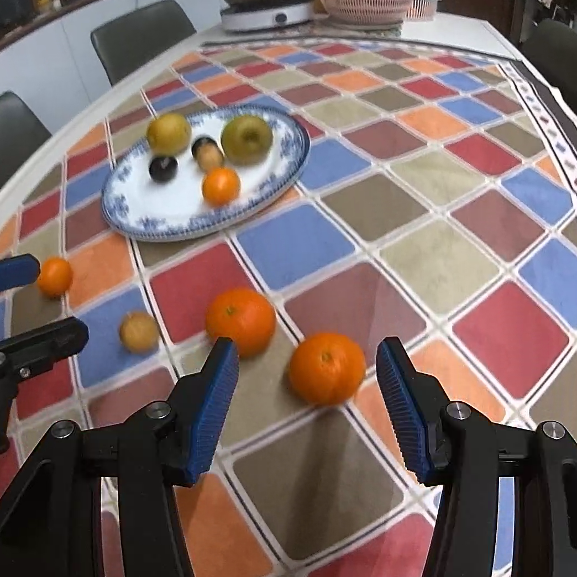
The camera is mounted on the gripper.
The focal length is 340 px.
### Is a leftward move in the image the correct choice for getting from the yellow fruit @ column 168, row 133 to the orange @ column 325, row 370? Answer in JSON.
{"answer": "no"}

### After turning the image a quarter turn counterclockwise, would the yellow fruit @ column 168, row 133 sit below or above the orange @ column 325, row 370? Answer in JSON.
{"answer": "below"}

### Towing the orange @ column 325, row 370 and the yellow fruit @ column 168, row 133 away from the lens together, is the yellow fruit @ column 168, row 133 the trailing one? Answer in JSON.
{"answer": "no"}

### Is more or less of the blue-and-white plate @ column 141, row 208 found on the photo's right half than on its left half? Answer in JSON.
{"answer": "less"}

